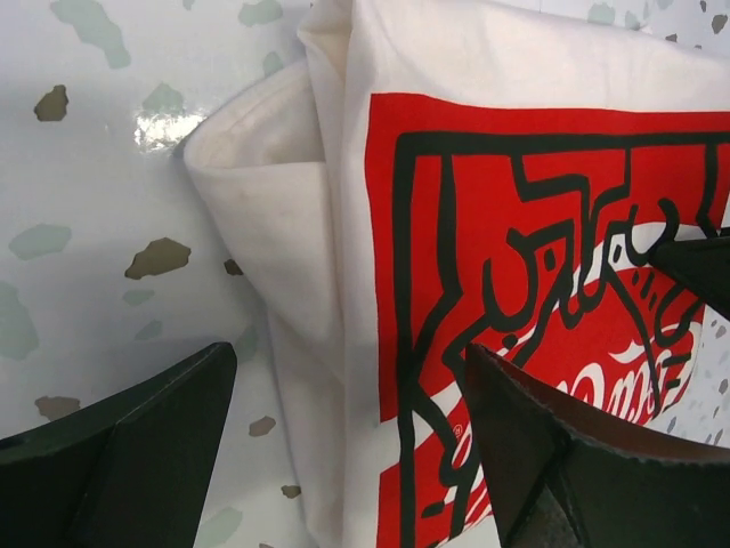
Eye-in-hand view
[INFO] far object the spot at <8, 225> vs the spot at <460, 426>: The spot at <460, 426>
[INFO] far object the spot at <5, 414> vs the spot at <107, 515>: The spot at <5, 414>
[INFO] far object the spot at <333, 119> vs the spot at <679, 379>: The spot at <679, 379>
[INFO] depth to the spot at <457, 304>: 0.16 m
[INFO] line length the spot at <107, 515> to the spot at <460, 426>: 0.13 m
